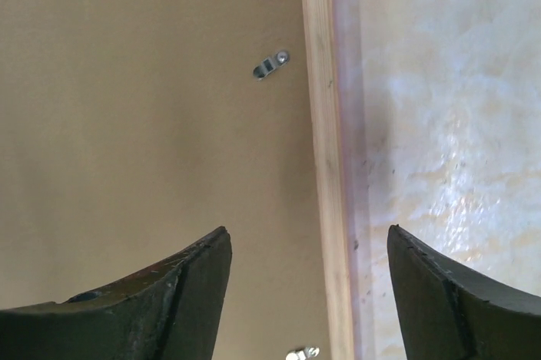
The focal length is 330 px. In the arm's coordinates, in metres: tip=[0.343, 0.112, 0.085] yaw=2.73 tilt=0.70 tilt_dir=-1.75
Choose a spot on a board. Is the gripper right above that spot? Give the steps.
Board: at (146, 138)
Spot straight below the gripper: (329, 200)
Gap right in the image ≈ -0.125 m
Gap up in the image ≈ 0.037 m
Image right, in the arm's axes = (cos(yaw), sin(yaw)) = (cos(2.73), sin(2.73)) = (-0.916, 0.400)
Image up, in the arm's axes = (-sin(yaw), cos(yaw)) = (-0.400, -0.916)
Move = gap right · image right + gap up · image up = -0.125 · (-0.916, 0.400) + 0.037 · (-0.400, -0.916) = (0.100, -0.084) m
Goal = tip + move = (0.343, 0.112) + (0.100, -0.084) = (0.443, 0.028) m
Length of the move = √(0.100² + (-0.084)²) = 0.131 m
Lined up (within 0.02 m)? 0.131 ≥ 0.02, so no
